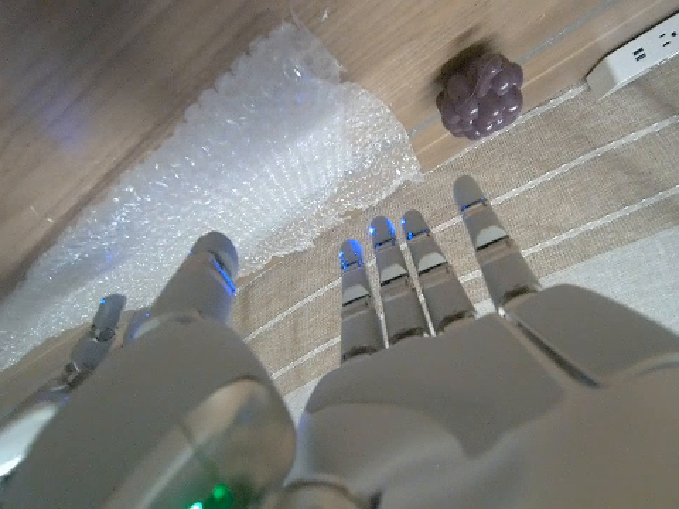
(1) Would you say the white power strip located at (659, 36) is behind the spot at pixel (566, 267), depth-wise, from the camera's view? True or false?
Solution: false
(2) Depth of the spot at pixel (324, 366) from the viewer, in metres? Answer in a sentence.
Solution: The spot at pixel (324, 366) sits 0.750 m from the camera.
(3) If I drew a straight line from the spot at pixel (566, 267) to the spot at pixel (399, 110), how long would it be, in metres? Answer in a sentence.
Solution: In the real scene, the spot at pixel (566, 267) and the spot at pixel (399, 110) are separated by 0.474 m, point to point.
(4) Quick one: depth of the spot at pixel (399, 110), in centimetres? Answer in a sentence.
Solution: Along the camera's viewing axis, the spot at pixel (399, 110) is 29.0 cm out.
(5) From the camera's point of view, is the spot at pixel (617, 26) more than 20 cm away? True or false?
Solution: true
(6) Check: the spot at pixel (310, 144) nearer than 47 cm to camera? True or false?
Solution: true
